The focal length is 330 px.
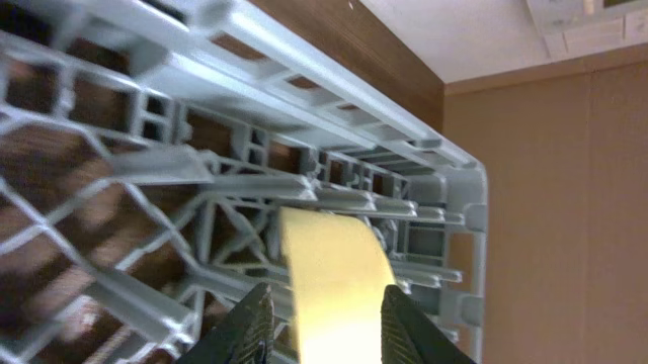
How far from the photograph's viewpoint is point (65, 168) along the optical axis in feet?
0.497

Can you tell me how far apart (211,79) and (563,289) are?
486mm

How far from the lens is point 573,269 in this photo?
0.415 m

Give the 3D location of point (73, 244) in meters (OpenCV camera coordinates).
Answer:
(-0.117, 0.030, 0.153)

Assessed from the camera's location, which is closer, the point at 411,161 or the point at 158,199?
the point at 158,199

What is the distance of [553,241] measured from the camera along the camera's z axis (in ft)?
1.415

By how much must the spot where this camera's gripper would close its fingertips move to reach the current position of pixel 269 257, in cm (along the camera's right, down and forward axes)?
(-3.5, 1.8, 13.4)

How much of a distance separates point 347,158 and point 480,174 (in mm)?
147

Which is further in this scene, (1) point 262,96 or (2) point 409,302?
(1) point 262,96

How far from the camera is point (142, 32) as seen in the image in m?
0.120

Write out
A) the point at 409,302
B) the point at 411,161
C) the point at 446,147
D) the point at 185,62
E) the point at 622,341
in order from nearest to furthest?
the point at 409,302
the point at 185,62
the point at 446,147
the point at 411,161
the point at 622,341

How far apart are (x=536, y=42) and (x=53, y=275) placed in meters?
0.487

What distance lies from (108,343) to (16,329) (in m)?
0.039

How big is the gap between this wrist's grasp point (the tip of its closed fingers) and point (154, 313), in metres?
0.056

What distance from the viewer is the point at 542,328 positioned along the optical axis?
0.425m

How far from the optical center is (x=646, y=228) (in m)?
0.380

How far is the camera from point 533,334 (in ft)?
1.409

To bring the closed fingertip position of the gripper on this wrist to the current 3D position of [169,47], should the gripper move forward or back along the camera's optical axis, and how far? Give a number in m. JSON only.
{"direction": "forward", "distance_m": 0.035}

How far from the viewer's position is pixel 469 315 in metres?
0.337

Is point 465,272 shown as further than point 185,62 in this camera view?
Yes

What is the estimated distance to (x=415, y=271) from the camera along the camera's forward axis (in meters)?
0.287

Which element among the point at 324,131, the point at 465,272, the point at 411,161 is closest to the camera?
the point at 324,131

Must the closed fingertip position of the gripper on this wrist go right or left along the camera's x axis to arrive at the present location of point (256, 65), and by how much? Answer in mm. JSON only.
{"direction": "left", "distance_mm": 30}

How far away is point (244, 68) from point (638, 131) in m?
0.485

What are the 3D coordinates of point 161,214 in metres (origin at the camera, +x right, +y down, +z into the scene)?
(-0.083, 0.017, 0.170)

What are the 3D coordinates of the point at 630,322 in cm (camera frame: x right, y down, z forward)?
(35.6, 16.2, 37.7)

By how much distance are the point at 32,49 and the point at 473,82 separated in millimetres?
525
